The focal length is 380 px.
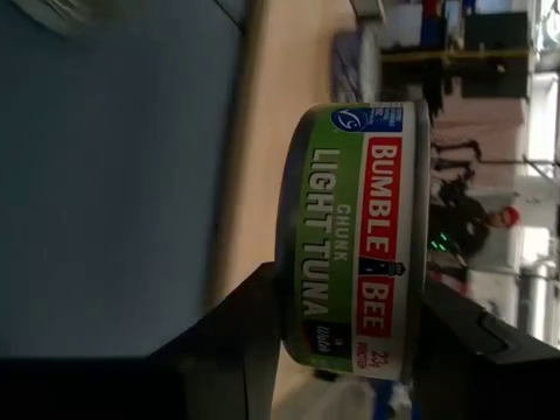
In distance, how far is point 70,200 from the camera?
29.2cm

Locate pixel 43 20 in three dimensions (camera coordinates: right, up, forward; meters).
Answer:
(-0.155, 0.124, 0.252)

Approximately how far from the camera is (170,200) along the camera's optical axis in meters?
0.40

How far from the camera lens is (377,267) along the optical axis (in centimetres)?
8.2

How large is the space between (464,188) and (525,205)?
67.9 centimetres

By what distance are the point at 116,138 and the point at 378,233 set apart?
0.980 ft

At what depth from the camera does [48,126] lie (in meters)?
0.27

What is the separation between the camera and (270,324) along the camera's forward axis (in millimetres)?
80

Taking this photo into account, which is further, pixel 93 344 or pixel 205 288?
pixel 205 288

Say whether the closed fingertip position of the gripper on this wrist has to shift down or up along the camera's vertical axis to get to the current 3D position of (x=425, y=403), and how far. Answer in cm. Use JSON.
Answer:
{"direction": "down", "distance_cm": 2.0}

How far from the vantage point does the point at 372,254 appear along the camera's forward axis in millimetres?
82

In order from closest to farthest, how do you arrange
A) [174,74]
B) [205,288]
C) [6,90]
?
[6,90]
[174,74]
[205,288]

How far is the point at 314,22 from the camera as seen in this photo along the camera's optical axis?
323mm

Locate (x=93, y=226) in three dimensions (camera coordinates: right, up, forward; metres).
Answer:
(-0.152, -0.014, 0.313)

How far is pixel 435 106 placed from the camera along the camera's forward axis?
2903 mm

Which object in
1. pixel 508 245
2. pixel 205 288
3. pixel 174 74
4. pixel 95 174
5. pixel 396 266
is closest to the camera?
pixel 396 266

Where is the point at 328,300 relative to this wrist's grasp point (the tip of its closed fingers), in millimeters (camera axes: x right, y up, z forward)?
(-3, -1, -23)

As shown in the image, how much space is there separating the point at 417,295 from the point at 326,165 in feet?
0.12

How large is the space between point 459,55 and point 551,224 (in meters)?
1.79

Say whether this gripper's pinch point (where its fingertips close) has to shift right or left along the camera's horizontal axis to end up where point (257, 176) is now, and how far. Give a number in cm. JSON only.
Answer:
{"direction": "left", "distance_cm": 2.9}

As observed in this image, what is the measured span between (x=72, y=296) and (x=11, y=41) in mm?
184

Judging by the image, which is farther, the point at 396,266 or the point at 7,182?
the point at 7,182

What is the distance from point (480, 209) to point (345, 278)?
3.46 metres

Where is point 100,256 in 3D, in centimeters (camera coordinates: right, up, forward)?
(-15.0, -3.9, 32.1)

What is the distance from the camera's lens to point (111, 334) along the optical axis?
1.110ft

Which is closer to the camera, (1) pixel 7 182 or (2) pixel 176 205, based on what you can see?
(1) pixel 7 182

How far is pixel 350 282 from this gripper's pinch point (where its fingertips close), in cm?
2.5
